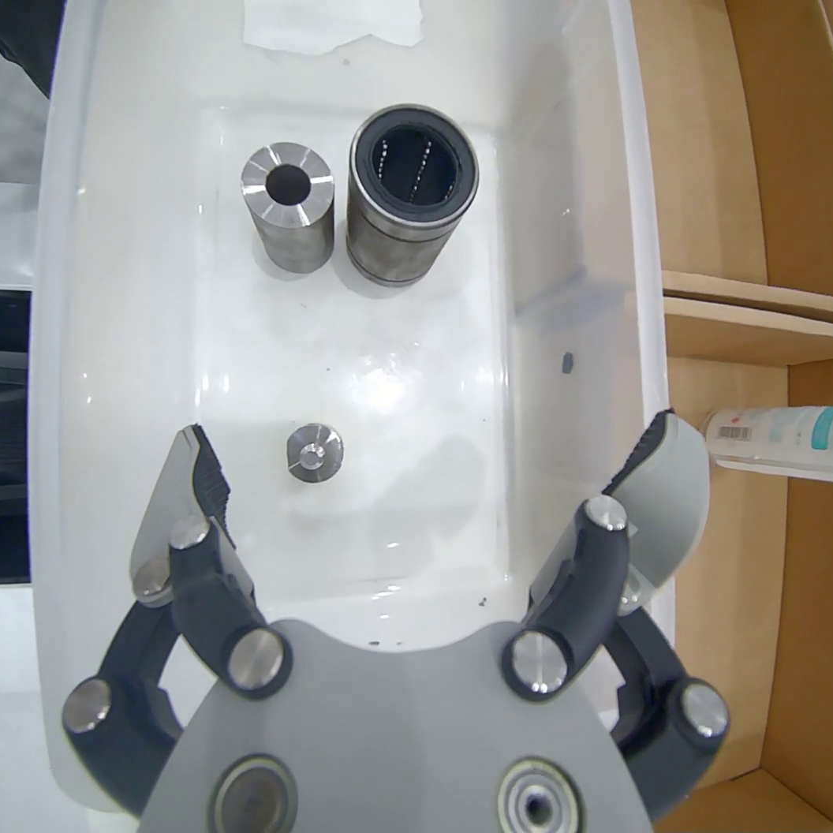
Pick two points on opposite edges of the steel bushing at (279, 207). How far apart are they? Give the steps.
Physical size ≈ 3.4 cm
Opposite edges: (248, 207), (333, 207)
Size in the image = 333 − 248 = 85 px
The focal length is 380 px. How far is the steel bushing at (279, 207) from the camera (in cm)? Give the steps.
Distance from the camera = focal length × physical size / size in the image = 380 × 3.4 / 85 = 15.2 cm
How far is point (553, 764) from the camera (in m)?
0.05
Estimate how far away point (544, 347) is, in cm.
19.2
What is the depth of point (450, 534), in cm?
21.6
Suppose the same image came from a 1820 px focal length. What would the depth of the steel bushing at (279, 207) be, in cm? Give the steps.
Distance from the camera = focal length × physical size / size in the image = 1820 × 3.4 / 85 = 72.8 cm
